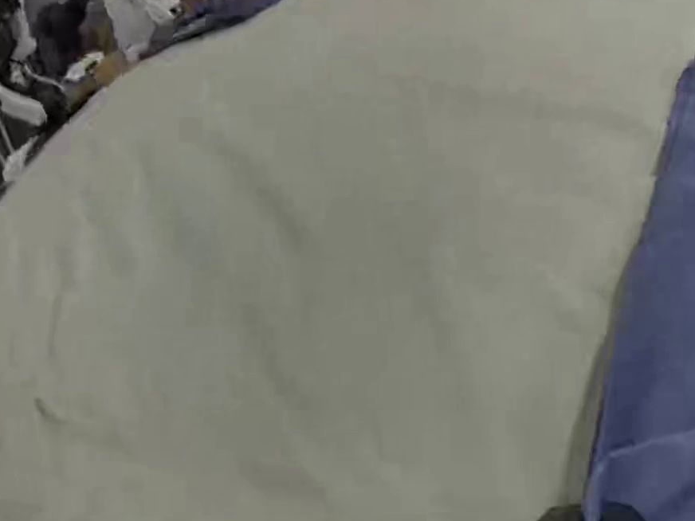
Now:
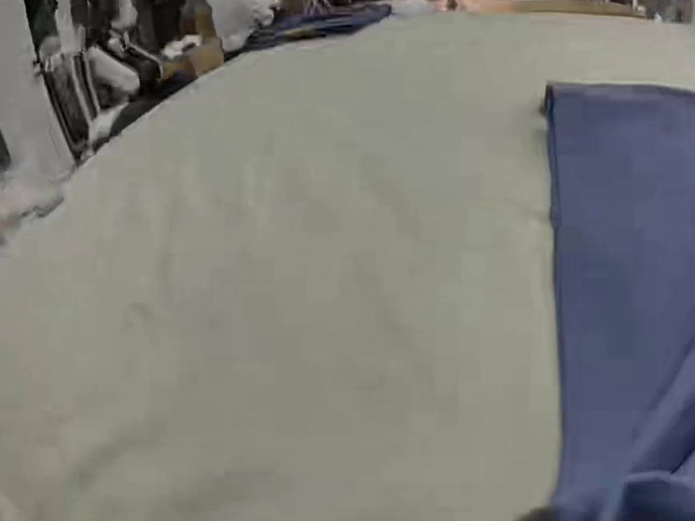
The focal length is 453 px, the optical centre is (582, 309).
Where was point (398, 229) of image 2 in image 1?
[313, 263]
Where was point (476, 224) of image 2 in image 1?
[403, 242]
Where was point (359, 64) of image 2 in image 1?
[257, 59]
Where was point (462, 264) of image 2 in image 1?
[394, 301]
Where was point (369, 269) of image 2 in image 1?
[286, 322]
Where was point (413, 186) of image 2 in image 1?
[324, 203]
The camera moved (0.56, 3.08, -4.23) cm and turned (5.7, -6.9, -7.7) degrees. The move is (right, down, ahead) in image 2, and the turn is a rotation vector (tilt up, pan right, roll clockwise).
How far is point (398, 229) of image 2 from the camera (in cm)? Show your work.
Same point in image 1: (313, 263)
Lens distortion: too large to triangulate
Depth ≈ 26.5 cm
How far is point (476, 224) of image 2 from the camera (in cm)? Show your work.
Same point in image 1: (403, 242)
Lens distortion: too large to triangulate
Depth ≈ 27.0 cm
